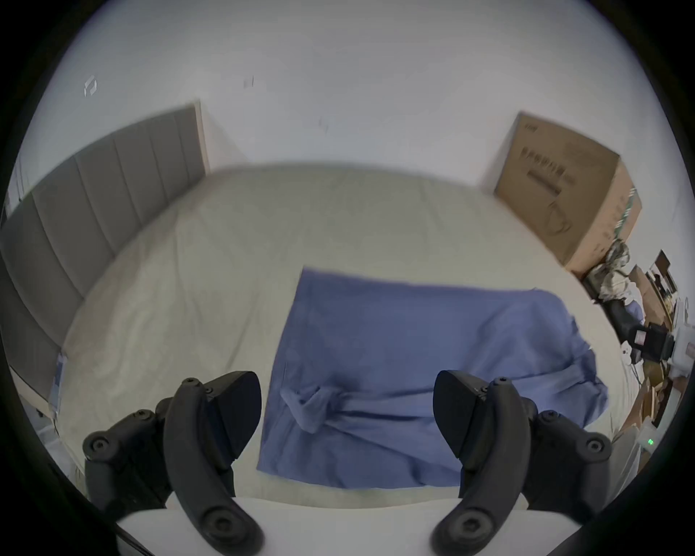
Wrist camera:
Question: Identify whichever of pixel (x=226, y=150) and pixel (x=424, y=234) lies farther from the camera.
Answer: pixel (x=226, y=150)

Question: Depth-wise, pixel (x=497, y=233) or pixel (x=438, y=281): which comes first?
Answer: pixel (x=438, y=281)

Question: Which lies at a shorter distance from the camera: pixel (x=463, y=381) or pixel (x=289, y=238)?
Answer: pixel (x=463, y=381)

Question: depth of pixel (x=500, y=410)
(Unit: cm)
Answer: 4.6 centimetres

